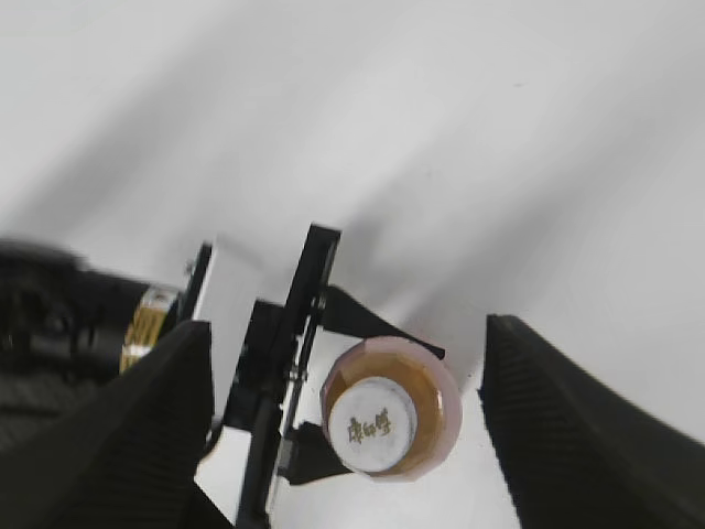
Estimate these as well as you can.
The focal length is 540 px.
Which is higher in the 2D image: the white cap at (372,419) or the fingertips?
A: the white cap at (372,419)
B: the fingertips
B
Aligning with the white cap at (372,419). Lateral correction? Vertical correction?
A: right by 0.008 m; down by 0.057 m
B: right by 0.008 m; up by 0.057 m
A
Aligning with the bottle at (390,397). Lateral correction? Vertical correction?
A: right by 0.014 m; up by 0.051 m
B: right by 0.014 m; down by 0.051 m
B
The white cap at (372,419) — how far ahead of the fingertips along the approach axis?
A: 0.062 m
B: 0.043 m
B
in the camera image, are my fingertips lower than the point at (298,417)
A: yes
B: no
B
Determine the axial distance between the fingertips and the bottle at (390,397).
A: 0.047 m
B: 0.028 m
A
